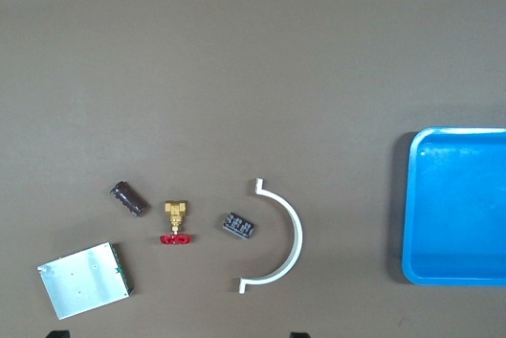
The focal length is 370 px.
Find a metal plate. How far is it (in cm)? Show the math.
Pixel: (83, 281)
Edges: (48, 293), (121, 268)
Span in pixels = √((121 - 48)² + (293 - 268)²) = 77 px
Real span ≈ 13.1 cm
Depth = focal length · real span / span in pixels = 370 · 13.1 / 77 = 62.9 cm
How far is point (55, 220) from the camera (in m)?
0.650
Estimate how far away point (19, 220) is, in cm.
65.1
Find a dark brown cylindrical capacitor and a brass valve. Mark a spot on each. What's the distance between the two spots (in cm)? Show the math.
Dark brown cylindrical capacitor: at (121, 190), depth ≈ 62.2 cm
Brass valve: at (175, 208), depth ≈ 62.2 cm
Difference in the image plane ≈ 9.5 cm
Depth difference = 62.2 - 62.2 = 0.0 cm
Straight-line distance = √(difference in the image plane² + depth difference²) = √(9.5² + 0.0²) = 9.5 cm
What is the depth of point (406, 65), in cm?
61.9
